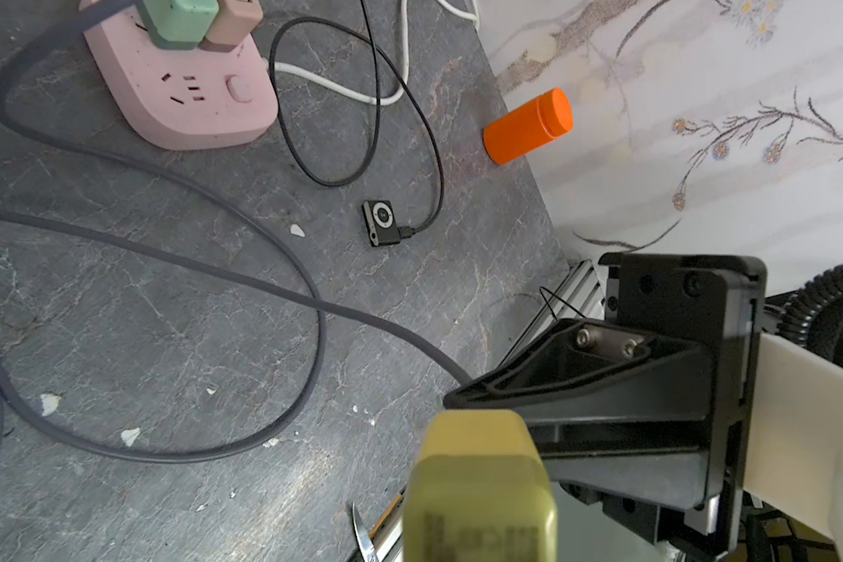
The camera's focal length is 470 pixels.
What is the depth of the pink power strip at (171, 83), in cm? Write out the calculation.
Physical size ≈ 10.4 cm
Opposite edges: (120, 109), (253, 42)
Apparent size = √((253 − 120)² + (109 − 42)²) = 149 px
Distance from the camera = focal length × physical size / apparent size = 470 × 10.4 / 149 = 32.8 cm
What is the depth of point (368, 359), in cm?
42.5
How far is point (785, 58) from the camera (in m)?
0.59
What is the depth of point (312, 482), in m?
0.36
